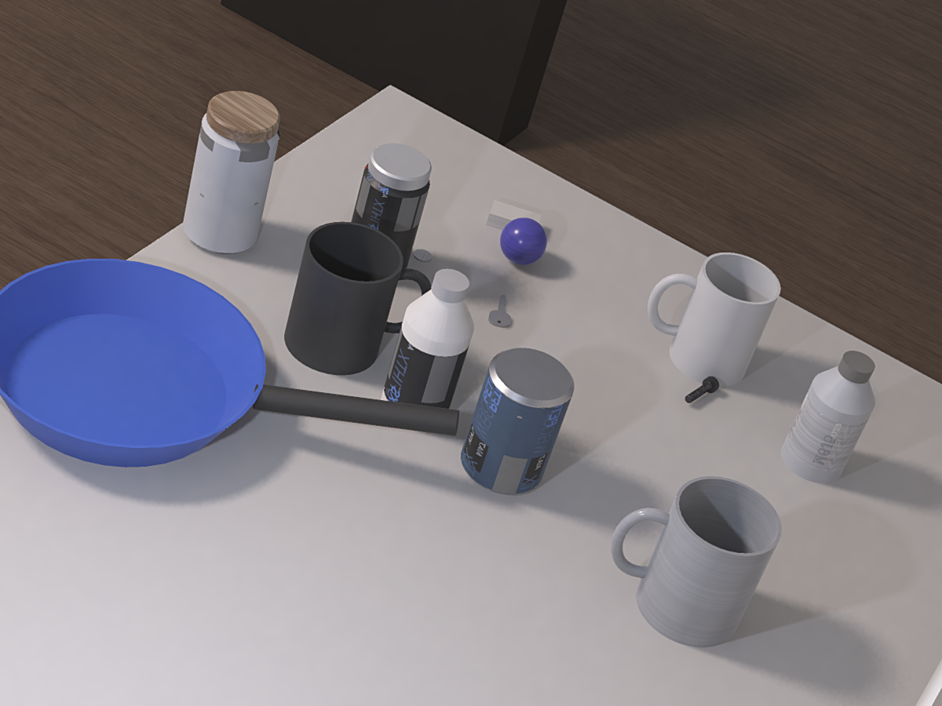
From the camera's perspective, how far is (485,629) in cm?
156.5

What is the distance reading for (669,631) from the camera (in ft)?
5.257

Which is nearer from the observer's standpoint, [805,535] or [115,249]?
[805,535]

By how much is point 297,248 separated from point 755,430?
1.534ft

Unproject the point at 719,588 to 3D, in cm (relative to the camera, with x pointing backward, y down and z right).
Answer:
(-156.3, 18.7, 19.7)

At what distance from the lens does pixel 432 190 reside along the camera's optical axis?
6.611 ft

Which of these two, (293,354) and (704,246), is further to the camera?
(704,246)

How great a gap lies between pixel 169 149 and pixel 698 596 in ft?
5.478

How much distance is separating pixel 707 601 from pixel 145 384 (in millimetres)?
509

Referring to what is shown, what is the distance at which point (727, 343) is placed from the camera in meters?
1.845

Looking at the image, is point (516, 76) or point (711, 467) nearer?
point (711, 467)

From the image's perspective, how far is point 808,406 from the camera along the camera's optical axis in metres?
1.776

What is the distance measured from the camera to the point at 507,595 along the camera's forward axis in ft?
5.248

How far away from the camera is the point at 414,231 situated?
6.091 feet

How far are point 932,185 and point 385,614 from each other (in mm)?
2199

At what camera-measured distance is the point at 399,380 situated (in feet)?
5.585

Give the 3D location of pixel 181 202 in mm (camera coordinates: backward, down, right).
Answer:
(-2930, -224, -430)
